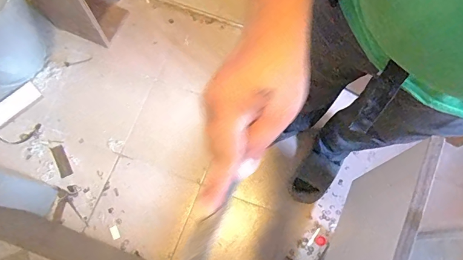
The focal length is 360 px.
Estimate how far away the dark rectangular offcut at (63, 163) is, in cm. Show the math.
Edge pixels: (55, 146), (67, 176)
Real span ≈ 11.1 cm
Span in pixels = sqrt((67 - 55)^2 + (176 - 146)^2) = 32 px
Distance from the camera = focal length * real span / span in pixels = 360 * 11.1 / 32 = 124.9 cm
